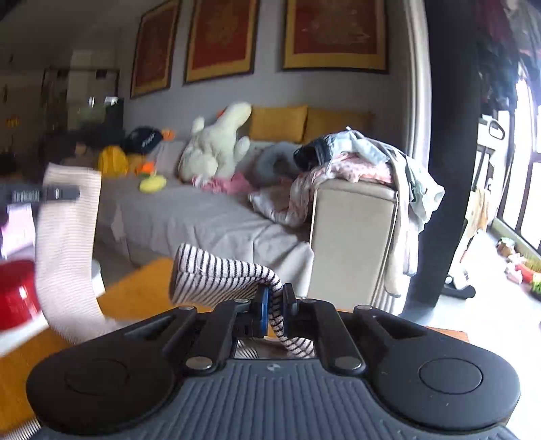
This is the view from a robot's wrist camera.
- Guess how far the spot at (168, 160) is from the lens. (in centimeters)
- 144.9 centimeters.
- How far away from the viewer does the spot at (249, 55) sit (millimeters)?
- Looks like 1452 millimeters.
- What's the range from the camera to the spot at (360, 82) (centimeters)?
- The depth is 118.0 centimeters.
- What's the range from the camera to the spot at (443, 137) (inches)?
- About 30.3 inches from the camera.
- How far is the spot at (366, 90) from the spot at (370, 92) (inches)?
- That's roughly 1.1 inches.
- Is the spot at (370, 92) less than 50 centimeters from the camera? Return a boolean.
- False
